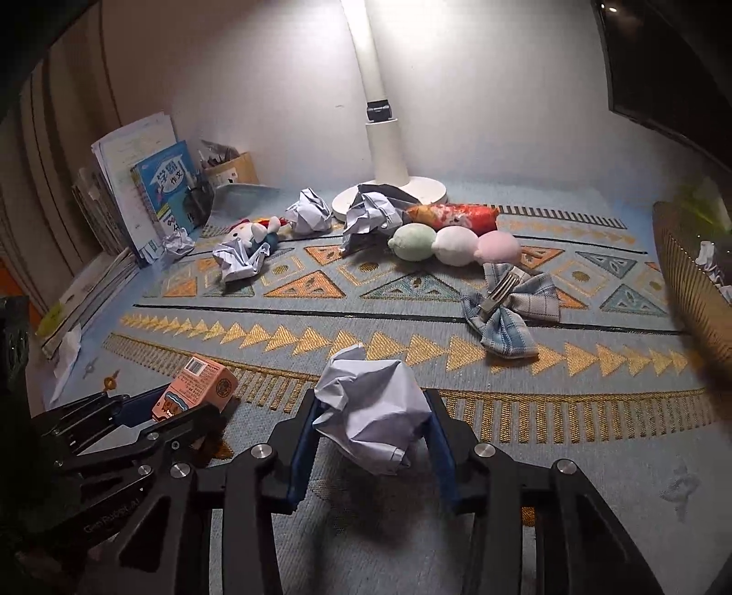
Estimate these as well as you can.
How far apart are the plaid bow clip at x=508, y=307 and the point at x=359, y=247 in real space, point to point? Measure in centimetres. About 16 cm
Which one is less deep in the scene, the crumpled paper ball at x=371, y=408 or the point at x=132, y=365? The crumpled paper ball at x=371, y=408
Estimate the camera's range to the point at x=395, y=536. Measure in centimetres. About 10 cm
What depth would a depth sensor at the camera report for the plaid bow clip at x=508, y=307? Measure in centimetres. About 18 cm
